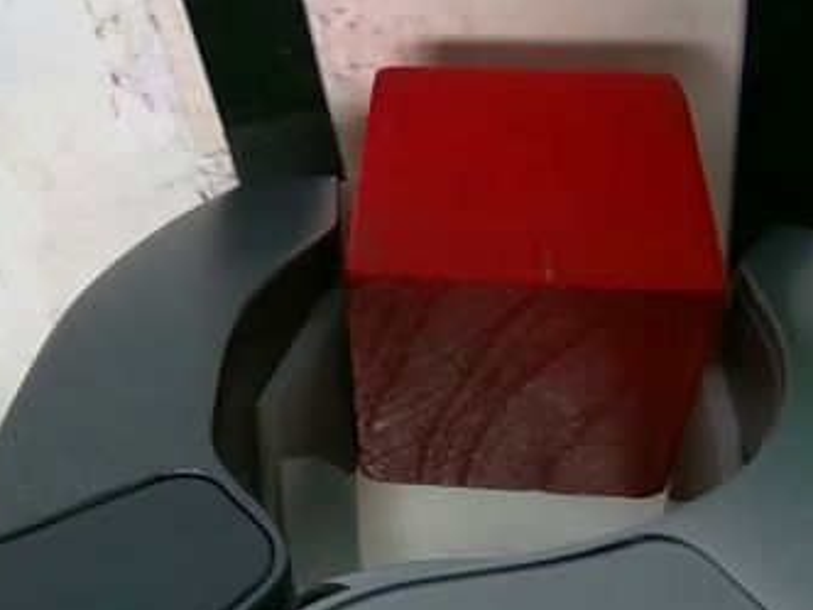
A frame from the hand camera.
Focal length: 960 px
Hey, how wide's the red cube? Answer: Around 38 mm across.
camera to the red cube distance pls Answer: Maybe 98 mm.
